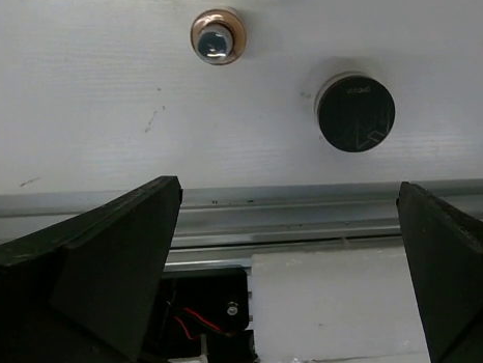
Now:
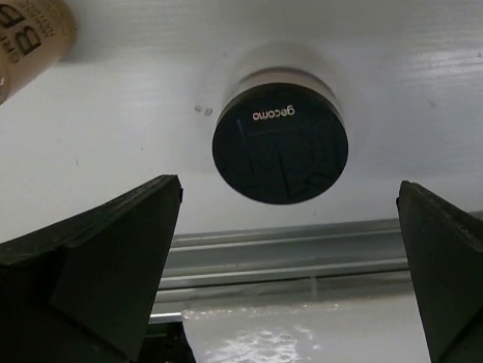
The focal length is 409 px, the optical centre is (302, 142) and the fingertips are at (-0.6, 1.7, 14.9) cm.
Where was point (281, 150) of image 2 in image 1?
[359, 113]
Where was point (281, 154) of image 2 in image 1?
[358, 115]
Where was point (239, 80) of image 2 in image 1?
[332, 76]
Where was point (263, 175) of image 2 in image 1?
[345, 129]
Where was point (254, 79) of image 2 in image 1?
[342, 75]
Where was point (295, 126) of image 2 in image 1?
[370, 98]
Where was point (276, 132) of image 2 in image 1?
[358, 100]
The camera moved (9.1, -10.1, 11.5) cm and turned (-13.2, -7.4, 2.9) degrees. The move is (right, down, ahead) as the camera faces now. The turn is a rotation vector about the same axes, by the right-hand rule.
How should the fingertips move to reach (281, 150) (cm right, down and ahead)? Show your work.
Match in image 1: (359, 113)
Lens distortion: small
Without the rotation = (359, 113) rotated by (13.2, 7.4, -2.9) degrees = (414, 8)
Parallax in y = 8 - 150 = -142 px
Pixels from centre = 8 - 142 = -134 px
Depth = (focal length * move down - pixels from centre * move ahead) / parallax = (409 * (-10.1) - (-134) * 11.5) / (-142) = (-4130.9 - (-1541)) / (-142) = -2589.9 / (-142) = 18.2 cm
Right of the camera = (x - centre x) * depth / focal length = (281 - 302) * 18.2 / 409 = -0.9 cm
Down from the camera = (y - centre y) * depth / focal length = (150 - 142) * 18.2 / 409 = 0.4 cm
From the fingertips = (right, down, depth) - fingertips = (-0.9, 0.4, 18.2) - (-0.6, 1.7, 14.9) = (-0.3, -1.3, 3.3) cm
Between the fingers? no
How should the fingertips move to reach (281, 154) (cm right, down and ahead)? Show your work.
Match in image 1: (358, 115)
Lens distortion: small
Without the rotation = (358, 115) rotated by (13.2, 7.4, -2.9) degrees = (413, 10)
Parallax in y = 10 - 154 = -144 px
Pixels from centre = 10 - 142 = -132 px
Depth = (focal length * move down - pixels from centre * move ahead) / parallax = (409 * (-10.1) - (-132) * 11.5) / (-144) = (-4130.9 - (-1518)) / (-144) = -2612.9 / (-144) = 18.1 cm
Right of the camera = (x - centre x) * depth / focal length = (281 - 302) * 18.1 / 409 = -0.9 cm
Down from the camera = (y - centre y) * depth / focal length = (154 - 142) * 18.1 / 409 = 0.5 cm
From the fingertips = (right, down, depth) - fingertips = (-0.9, 0.5, 18.1) - (-0.6, 1.7, 14.9) = (-0.3, -1.2, 3.2) cm
Between the fingers? no
